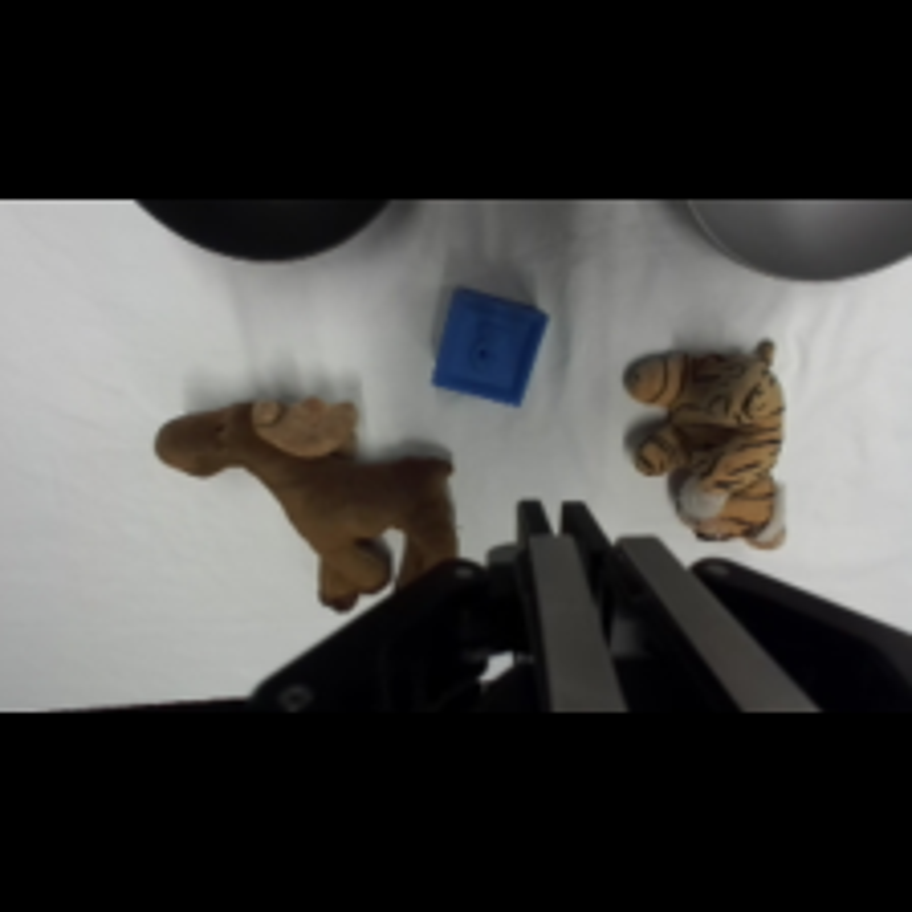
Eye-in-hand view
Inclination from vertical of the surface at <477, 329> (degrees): 86
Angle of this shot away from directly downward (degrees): 20
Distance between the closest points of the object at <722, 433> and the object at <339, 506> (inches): 5
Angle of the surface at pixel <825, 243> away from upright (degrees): 36
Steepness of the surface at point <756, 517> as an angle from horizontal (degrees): 4
